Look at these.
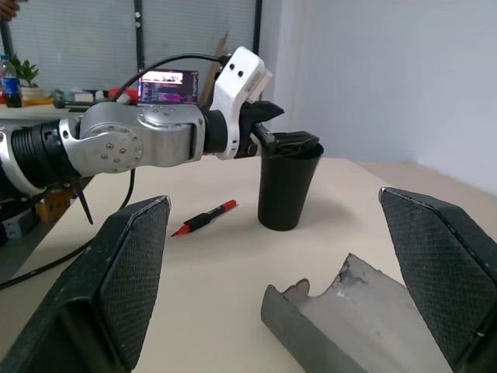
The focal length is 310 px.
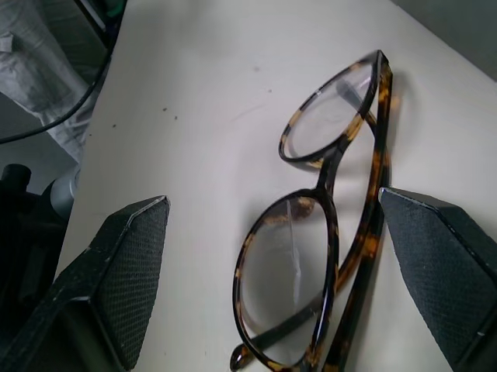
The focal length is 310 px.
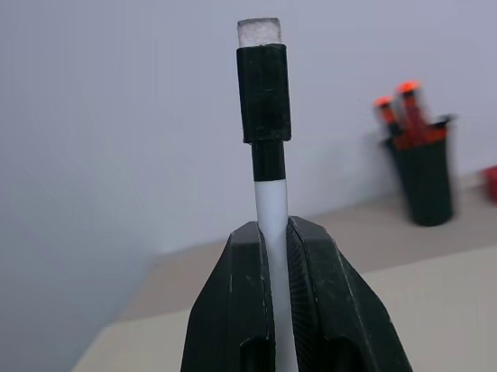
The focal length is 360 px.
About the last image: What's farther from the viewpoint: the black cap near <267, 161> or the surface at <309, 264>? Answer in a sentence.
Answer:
For the black cap near <267, 161> versus the surface at <309, 264>, the deeper object is the black cap near <267, 161>.
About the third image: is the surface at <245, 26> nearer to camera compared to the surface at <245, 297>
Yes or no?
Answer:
No.
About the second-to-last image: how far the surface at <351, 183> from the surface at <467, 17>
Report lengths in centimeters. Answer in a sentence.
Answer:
As the crow flies, the surface at <351, 183> to the surface at <467, 17> is 8.3 centimetres.
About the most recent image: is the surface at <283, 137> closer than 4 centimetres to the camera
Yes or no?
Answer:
No.
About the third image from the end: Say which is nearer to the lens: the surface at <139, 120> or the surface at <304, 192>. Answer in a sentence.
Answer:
In the comparison between the surface at <139, 120> and the surface at <304, 192>, the closer to the camera is the surface at <139, 120>.
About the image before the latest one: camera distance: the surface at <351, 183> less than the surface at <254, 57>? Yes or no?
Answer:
Yes.
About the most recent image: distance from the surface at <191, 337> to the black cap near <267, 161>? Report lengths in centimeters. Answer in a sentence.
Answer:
The distance separating the surface at <191, 337> and the black cap near <267, 161> is roughly 5.0 centimetres.
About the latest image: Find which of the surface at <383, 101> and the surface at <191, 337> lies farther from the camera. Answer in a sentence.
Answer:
Ranking the surface at <383, 101> and the surface at <191, 337> by depth, the farther comes out as the surface at <383, 101>.
